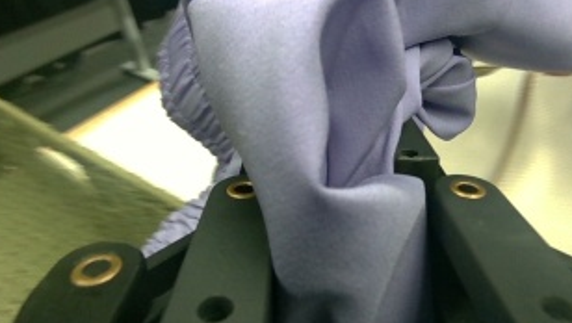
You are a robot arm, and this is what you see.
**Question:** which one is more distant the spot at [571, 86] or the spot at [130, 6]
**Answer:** the spot at [130, 6]

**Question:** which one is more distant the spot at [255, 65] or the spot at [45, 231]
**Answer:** the spot at [45, 231]

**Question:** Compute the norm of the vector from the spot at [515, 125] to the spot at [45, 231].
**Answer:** 47.2 centimetres

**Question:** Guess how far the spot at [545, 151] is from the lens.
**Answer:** 38.5 centimetres

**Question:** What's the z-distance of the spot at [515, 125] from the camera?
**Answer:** 41.9 centimetres

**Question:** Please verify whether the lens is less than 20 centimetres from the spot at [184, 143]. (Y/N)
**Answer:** N

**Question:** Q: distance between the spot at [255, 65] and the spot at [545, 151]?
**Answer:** 41.6 centimetres

